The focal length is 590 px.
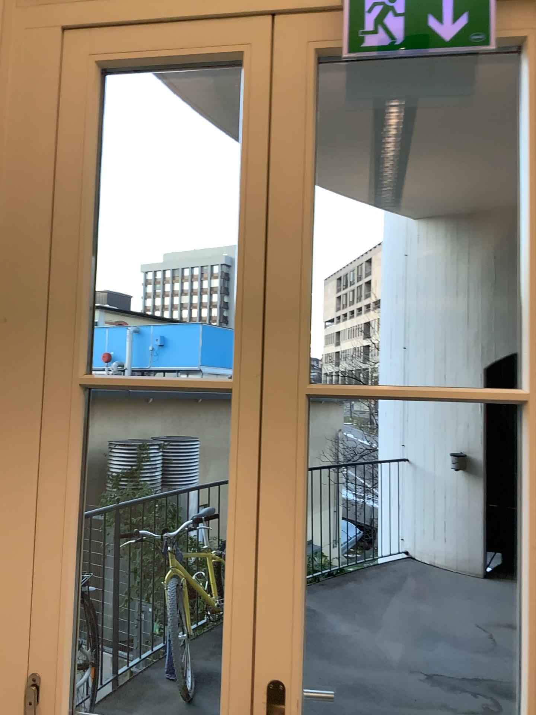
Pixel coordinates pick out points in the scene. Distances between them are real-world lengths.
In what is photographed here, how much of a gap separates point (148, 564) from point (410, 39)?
2291 mm

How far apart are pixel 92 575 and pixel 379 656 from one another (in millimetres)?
1423

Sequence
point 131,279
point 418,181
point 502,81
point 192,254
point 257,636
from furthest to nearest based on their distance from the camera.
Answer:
point 418,181 → point 502,81 → point 192,254 → point 131,279 → point 257,636

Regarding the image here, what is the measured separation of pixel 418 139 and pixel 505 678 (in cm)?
344

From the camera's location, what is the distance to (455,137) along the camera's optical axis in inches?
162

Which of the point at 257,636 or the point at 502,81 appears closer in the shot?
the point at 257,636

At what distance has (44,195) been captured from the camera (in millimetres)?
1430

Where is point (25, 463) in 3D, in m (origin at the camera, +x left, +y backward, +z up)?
(0.56, -1.38, -0.26)

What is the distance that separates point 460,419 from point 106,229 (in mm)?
2396

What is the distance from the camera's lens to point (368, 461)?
271cm

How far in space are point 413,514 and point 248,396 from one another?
2.12 m

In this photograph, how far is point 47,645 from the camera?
1.35 meters

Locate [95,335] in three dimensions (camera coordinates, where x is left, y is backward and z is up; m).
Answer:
(0.62, -2.15, 0.05)

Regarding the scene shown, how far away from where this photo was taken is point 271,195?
53.1 inches

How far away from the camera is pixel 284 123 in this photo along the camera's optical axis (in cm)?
136

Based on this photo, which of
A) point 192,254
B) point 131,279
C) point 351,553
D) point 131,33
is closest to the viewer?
point 131,33

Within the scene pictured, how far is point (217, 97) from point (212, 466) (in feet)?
7.01

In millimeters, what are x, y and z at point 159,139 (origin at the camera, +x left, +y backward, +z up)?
(483, -2664, 940)

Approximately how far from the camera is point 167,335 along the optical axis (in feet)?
9.37

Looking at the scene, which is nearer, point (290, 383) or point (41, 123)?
point (290, 383)

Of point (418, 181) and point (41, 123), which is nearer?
point (41, 123)

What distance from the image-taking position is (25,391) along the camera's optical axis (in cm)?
140

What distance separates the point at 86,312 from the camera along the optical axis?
144 centimetres
